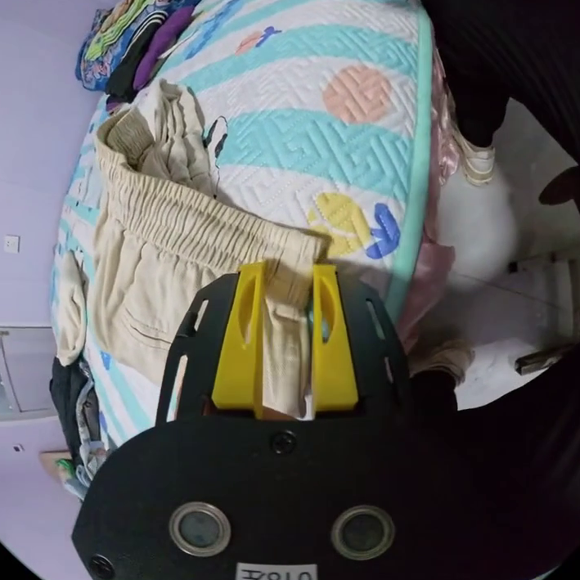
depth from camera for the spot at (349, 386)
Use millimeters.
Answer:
Estimated at 70 mm.
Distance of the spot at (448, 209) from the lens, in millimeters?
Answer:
Looks like 710 mm.
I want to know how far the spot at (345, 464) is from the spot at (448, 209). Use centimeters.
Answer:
Around 94.9 cm.
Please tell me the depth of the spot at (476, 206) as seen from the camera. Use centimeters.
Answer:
About 65.3 cm.
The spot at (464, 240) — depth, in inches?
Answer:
I'd estimate 27.1 in.
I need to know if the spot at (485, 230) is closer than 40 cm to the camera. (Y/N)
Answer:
N
